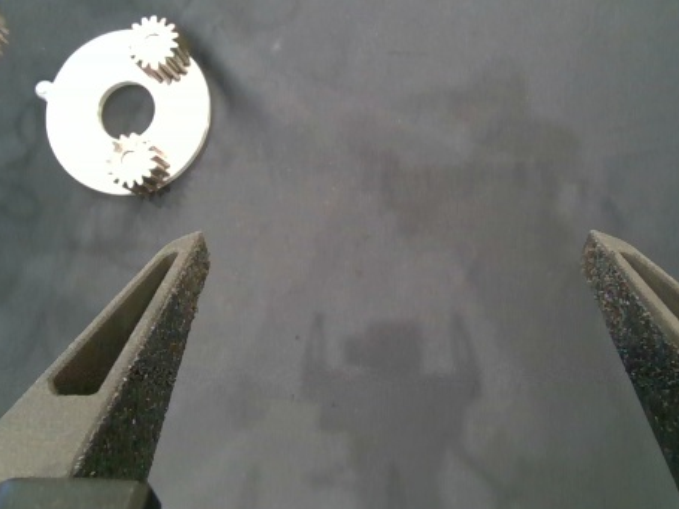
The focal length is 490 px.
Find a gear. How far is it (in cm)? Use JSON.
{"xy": [158, 47], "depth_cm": 36.8}
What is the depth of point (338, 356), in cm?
37.3
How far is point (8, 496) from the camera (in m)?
0.060
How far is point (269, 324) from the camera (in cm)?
38.0
